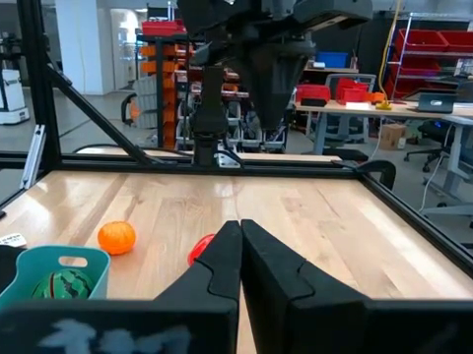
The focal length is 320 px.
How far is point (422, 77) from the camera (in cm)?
370.0
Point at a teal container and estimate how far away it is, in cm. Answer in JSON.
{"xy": [38, 260], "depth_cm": 35.8}
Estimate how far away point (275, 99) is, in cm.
30.4
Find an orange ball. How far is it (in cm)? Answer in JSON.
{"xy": [117, 234], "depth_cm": 44.2}
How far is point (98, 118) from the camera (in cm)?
69.5
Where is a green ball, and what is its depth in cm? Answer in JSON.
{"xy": [66, 284], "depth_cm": 30.5}
